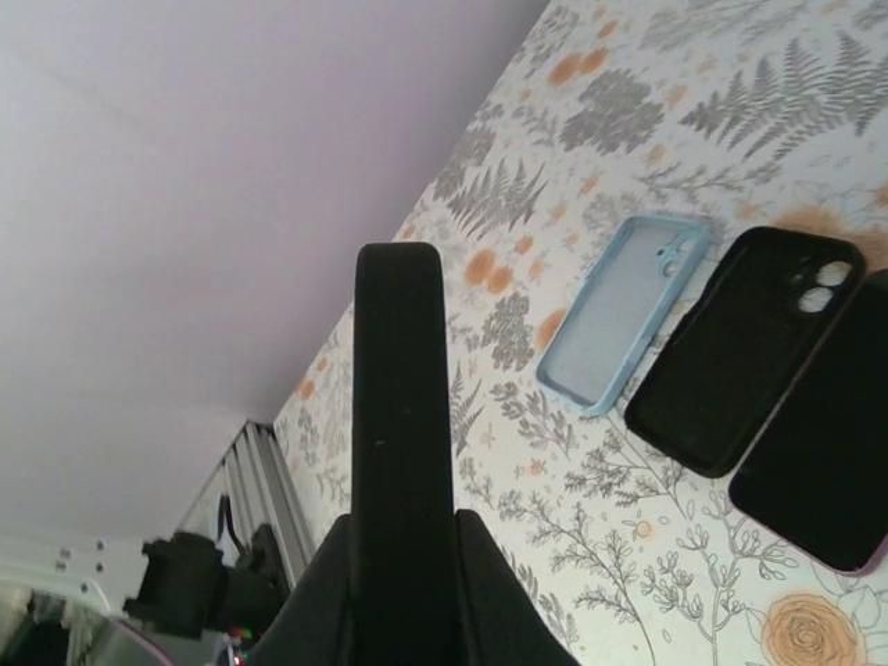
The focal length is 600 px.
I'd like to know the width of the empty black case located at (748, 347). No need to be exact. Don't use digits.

Eight centimetres

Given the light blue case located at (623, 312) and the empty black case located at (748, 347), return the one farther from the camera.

The light blue case

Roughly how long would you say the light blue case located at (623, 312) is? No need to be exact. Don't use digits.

Fifteen centimetres

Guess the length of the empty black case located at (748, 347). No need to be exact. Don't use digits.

Fifteen centimetres

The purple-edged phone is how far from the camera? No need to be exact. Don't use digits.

Twenty-eight centimetres

